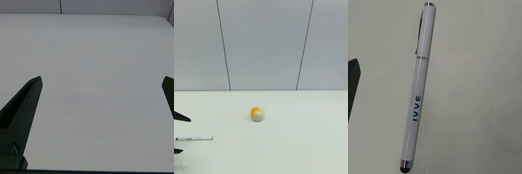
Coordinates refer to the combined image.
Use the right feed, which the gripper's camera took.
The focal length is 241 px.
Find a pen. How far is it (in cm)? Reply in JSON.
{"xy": [418, 87], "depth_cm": 19.8}
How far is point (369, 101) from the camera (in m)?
0.210
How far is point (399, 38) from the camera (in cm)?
21.1
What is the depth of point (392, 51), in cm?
21.1
